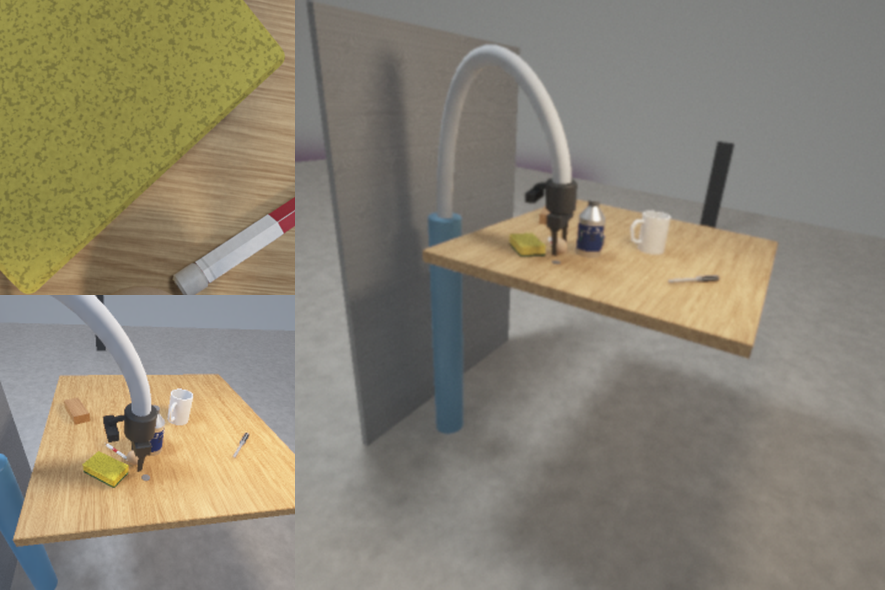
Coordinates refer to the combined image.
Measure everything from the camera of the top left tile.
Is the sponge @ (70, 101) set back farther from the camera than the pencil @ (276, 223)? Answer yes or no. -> no
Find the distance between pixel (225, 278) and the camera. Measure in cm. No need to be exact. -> 14
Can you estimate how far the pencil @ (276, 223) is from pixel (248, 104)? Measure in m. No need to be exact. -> 0.04
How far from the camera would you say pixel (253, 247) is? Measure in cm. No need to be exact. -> 13
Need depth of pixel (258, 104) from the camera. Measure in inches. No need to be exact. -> 6
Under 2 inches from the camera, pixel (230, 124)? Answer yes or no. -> no
